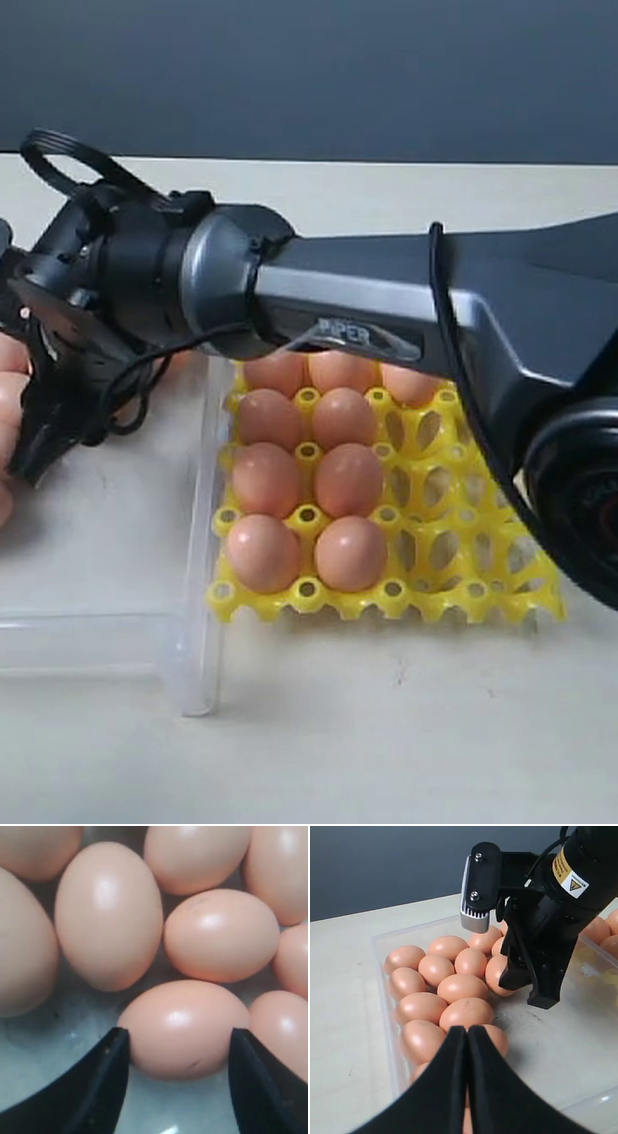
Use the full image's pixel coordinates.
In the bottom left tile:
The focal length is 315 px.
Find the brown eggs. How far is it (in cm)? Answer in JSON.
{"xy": [183, 1027], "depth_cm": 11.2}
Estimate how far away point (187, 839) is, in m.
0.128
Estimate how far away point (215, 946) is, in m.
0.125
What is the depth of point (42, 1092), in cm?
7.4
